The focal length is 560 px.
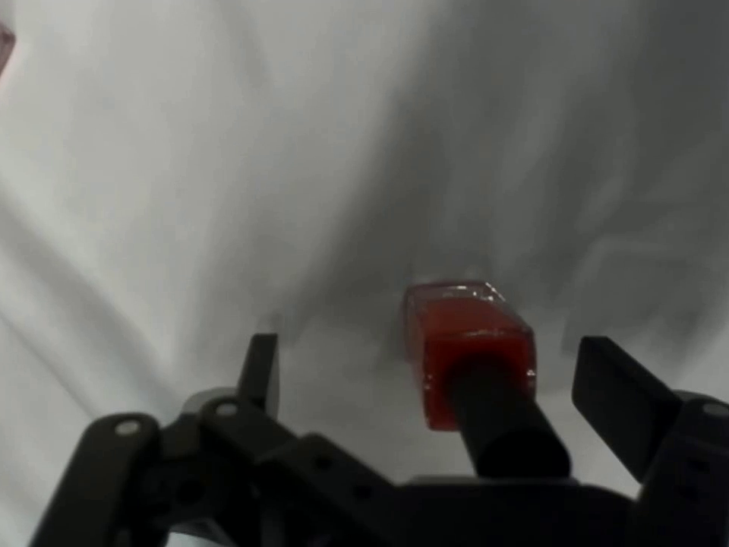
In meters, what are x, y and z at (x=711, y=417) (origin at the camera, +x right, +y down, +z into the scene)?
(0.070, 0.029, 0.118)

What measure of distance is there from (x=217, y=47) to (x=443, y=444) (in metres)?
0.142

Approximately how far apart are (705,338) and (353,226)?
11.6cm

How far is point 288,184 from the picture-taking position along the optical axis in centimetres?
16.4

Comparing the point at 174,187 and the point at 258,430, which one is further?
the point at 174,187

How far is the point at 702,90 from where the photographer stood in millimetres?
164

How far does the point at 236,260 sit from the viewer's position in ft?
0.556

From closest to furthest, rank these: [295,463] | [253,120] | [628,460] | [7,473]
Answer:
[295,463], [628,460], [253,120], [7,473]

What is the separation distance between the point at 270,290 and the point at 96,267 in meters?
0.054

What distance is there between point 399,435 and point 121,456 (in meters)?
0.108

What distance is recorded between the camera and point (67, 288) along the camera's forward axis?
0.168 m

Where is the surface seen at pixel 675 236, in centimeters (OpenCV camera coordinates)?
(9.3, -1.1, 17.4)

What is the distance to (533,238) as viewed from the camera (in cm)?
17.2

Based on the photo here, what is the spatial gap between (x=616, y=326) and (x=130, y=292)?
6.01 inches

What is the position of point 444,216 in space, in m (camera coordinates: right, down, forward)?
(0.024, -0.017, 0.169)

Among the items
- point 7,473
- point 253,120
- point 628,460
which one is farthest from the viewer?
point 7,473

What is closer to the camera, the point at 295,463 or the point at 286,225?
the point at 295,463

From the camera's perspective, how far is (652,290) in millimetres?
178

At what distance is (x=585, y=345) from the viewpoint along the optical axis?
160 millimetres

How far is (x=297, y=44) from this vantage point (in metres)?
0.154

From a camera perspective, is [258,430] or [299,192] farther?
[299,192]

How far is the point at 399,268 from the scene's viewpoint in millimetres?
172

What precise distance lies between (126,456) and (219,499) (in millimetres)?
26
